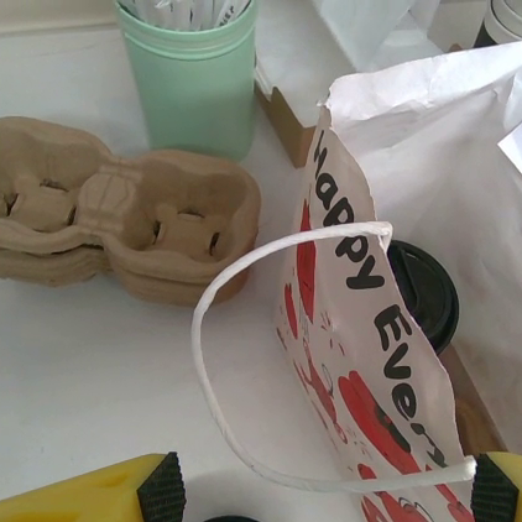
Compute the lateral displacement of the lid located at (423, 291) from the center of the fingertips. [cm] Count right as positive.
6.3

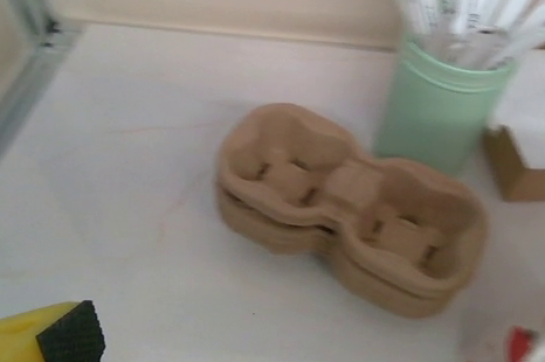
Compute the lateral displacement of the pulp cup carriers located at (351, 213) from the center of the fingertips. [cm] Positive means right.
2.3

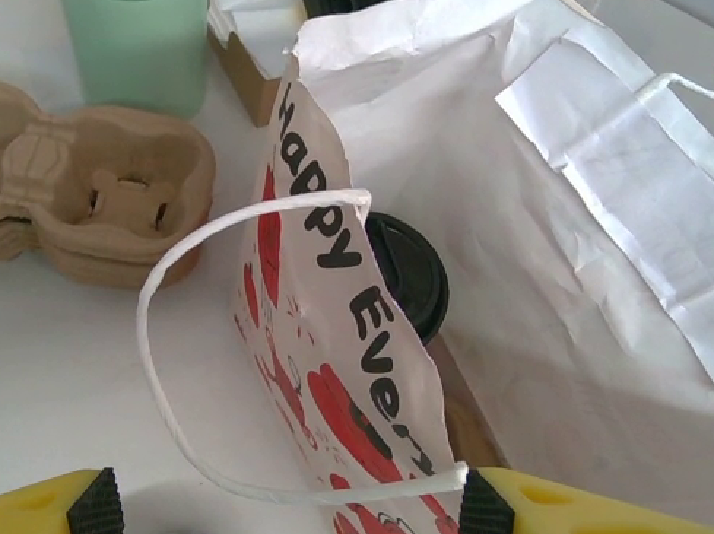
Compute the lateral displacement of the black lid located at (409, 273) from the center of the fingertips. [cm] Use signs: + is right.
6.6

